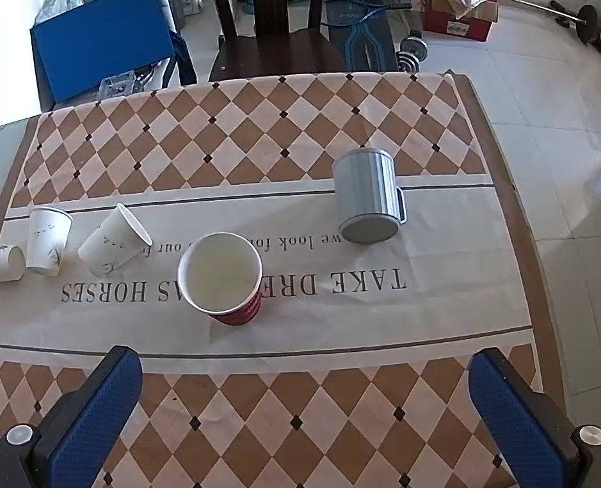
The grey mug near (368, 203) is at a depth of 47.1 cm.
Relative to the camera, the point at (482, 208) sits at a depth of 55.5 cm.
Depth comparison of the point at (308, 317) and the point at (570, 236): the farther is the point at (570, 236).
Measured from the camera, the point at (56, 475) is 6.3 cm away.
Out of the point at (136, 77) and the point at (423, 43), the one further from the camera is the point at (423, 43).
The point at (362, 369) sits 46.2 cm from the camera.
